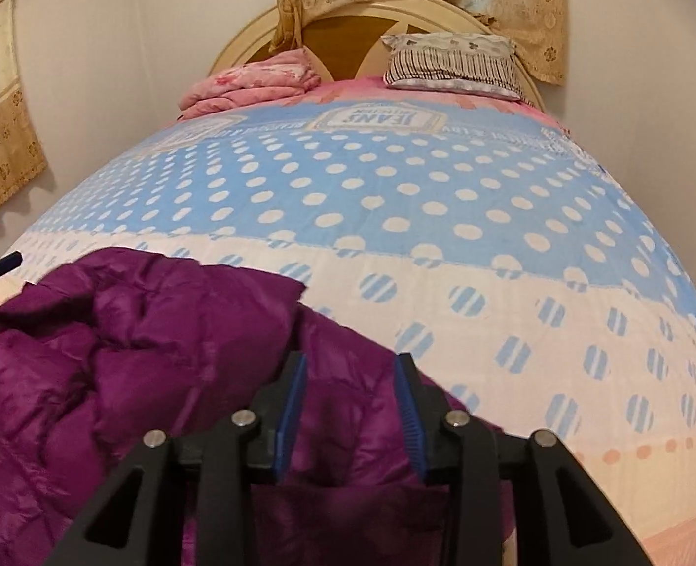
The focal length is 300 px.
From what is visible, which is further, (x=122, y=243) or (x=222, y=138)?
(x=222, y=138)

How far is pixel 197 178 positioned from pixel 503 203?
461 millimetres

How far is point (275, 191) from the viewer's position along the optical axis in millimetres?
370

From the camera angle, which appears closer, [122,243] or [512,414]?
[512,414]

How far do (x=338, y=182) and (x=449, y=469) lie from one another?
35.9 centimetres

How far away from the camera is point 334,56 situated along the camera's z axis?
1172mm

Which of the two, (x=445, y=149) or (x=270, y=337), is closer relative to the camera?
(x=270, y=337)

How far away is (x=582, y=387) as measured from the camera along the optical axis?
0.490 feet

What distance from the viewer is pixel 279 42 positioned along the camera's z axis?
1.122m

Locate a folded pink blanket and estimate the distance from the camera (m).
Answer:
[251,81], 0.953 m

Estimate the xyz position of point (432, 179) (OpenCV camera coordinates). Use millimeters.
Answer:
(110, -134, 367)

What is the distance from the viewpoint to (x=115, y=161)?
76.2 cm

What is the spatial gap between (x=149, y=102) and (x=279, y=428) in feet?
8.052

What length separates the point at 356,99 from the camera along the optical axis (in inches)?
32.20

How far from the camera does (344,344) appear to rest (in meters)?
0.167

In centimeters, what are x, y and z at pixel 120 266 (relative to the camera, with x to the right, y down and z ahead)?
(-18.2, -1.4, 19.2)

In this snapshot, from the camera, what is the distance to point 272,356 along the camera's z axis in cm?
15.5

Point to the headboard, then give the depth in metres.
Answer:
[335, 42], 1.112 metres

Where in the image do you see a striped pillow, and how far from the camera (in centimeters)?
[454, 66], 90.3 centimeters

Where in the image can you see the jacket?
[148, 358]

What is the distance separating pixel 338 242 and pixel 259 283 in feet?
0.372
